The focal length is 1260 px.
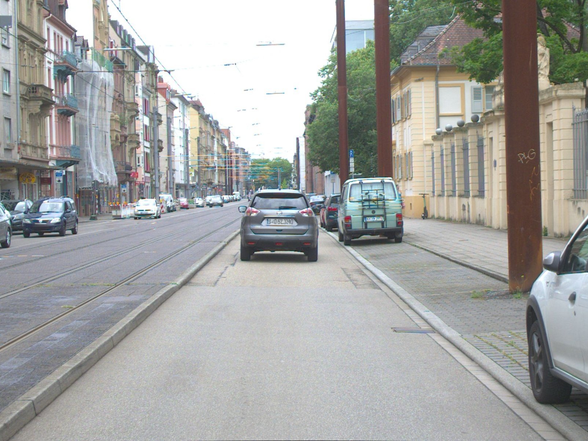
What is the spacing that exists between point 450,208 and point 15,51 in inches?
1202

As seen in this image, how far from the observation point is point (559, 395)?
29.7 ft

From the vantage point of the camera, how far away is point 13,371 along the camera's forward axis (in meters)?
10.3

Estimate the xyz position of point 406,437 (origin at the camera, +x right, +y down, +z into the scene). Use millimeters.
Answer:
(723, 1391, 8118)

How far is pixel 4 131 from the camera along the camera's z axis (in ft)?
240

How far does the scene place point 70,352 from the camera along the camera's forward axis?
449 inches

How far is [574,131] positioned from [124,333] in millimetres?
22150

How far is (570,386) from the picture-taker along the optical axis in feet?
29.7

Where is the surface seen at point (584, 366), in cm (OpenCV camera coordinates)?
(187, 93, 810)

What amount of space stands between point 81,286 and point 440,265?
895cm

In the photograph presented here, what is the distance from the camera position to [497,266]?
2382 cm

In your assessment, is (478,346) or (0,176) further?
(0,176)

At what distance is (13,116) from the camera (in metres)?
75.0

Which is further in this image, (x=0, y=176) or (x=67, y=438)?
(x=0, y=176)

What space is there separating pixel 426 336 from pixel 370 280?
8.65 meters

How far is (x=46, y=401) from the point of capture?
873 centimetres

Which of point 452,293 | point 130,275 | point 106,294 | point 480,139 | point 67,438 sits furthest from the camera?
point 480,139

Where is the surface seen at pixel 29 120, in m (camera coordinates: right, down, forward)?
(-16.69, -6.26, 79.37)

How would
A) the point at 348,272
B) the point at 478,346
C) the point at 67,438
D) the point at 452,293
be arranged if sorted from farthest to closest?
the point at 348,272 → the point at 452,293 → the point at 478,346 → the point at 67,438

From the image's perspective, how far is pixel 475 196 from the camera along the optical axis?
51.1 meters

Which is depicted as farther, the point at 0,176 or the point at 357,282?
the point at 0,176

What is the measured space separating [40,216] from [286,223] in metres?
26.1

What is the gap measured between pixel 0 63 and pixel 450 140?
27.1 m
